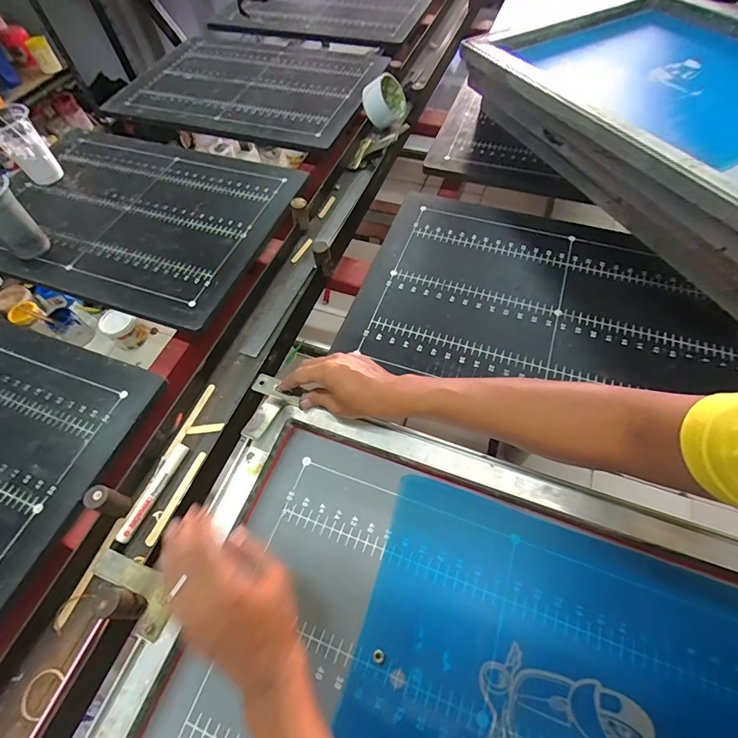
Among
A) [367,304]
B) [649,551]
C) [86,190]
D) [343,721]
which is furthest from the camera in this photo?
[86,190]

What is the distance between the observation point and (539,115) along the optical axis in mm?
664

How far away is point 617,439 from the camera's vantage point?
0.353 metres

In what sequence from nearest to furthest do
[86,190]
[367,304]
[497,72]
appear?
1. [367,304]
2. [497,72]
3. [86,190]

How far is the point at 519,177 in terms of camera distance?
0.738 metres

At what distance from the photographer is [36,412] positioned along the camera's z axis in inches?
21.41

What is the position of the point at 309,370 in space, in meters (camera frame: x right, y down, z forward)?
(-0.067, 0.001, 0.452)

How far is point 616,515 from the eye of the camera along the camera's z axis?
0.415m

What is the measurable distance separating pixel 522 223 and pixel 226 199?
0.541m

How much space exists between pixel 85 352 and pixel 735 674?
83.9 centimetres

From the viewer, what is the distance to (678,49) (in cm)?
66.5

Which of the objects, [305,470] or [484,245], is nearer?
[305,470]

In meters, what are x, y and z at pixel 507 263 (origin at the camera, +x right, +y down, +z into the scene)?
(0.223, -0.170, 0.647)

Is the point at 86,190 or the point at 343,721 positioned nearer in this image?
the point at 343,721

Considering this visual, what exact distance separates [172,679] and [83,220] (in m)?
0.773

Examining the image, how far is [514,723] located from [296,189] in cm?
83.6

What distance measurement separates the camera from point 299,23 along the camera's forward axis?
3.927 ft

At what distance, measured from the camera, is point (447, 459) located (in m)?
0.454

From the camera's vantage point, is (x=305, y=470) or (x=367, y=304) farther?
(x=367, y=304)

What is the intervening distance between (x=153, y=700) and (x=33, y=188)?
94.3 cm

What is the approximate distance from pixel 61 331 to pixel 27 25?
1.286 meters

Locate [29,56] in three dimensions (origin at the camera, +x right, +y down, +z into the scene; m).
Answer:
(-1.456, -1.340, 1.721)

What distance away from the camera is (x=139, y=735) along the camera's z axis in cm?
36.0
